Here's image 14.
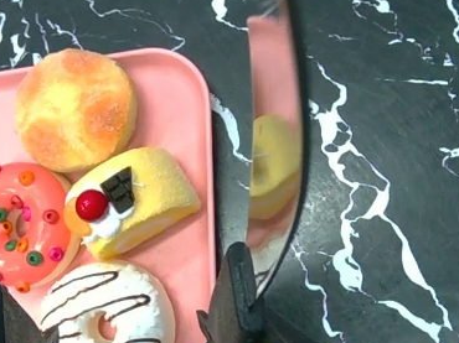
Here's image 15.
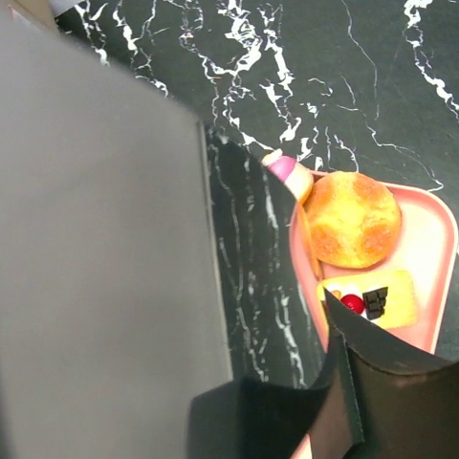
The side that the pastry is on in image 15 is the right.
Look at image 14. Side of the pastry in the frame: left.
